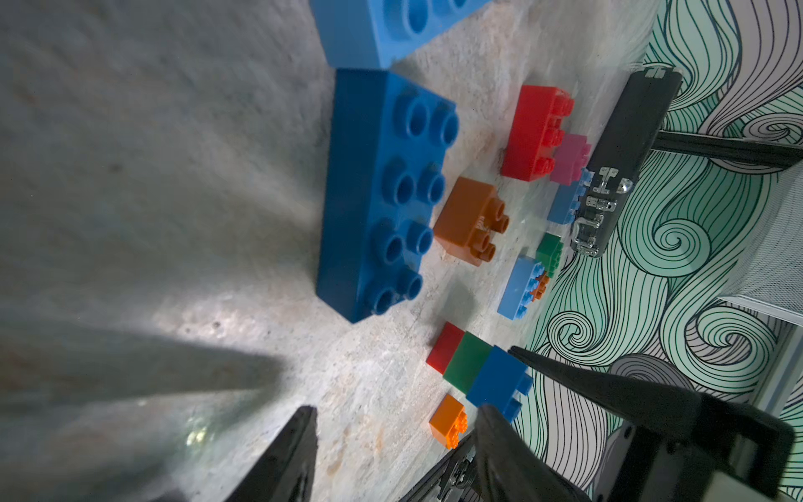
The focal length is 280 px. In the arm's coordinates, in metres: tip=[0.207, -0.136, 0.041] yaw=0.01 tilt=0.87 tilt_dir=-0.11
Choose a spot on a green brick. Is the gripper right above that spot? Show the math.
Green brick: pixel (472, 352)
Going straight down, the gripper lands at: (330, 356)
Error right in the image ≈ 0.081 m
Error up in the image ≈ -0.051 m
Image right, in the arm's axes = (cos(yaw), sin(yaw)) = (cos(0.01), sin(0.01)) = (1.000, 0.010)
Image up, in the arm's axes = (-sin(yaw), cos(yaw)) = (-0.010, 1.000)
Move = error right × image right + error up × image up = 0.081 × (1.000, 0.010) + (-0.051) × (-0.010, 1.000) = (0.082, -0.050) m
New position = tip + move = (0.207, -0.136) + (0.082, -0.050) = (0.289, -0.186) m
Distance to move = √(0.082² + (-0.050)²) = 0.096 m
Lined up (within 0.02 m)? 0.096 ≥ 0.02, so no
